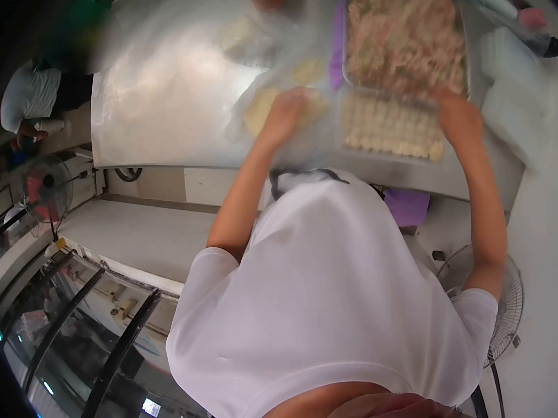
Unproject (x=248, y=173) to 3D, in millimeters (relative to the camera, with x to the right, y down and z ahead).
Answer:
(-52, -60, 363)

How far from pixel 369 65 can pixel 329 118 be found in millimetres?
172

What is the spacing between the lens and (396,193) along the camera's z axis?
999 millimetres

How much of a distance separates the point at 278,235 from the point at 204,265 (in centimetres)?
13.9

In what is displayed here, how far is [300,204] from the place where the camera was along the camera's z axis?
0.363 meters

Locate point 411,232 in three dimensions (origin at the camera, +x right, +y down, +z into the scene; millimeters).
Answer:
(1002, 177, 1409)

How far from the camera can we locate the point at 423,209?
0.990 meters

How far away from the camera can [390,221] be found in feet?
0.909

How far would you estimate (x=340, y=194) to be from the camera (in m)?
0.352

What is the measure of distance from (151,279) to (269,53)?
114.3 centimetres

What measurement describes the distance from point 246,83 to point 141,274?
111.3 cm

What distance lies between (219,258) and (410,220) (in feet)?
3.765

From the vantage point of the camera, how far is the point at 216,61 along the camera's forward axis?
1.504 ft

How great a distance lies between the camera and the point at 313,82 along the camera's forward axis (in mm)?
450

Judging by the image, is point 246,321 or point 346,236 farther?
point 346,236

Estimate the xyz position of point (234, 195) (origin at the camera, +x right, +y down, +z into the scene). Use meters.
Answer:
(-0.079, -0.024, 0.370)

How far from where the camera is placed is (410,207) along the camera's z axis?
3.349 feet

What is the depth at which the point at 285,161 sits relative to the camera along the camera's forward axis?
0.563 metres

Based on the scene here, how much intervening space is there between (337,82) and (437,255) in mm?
977
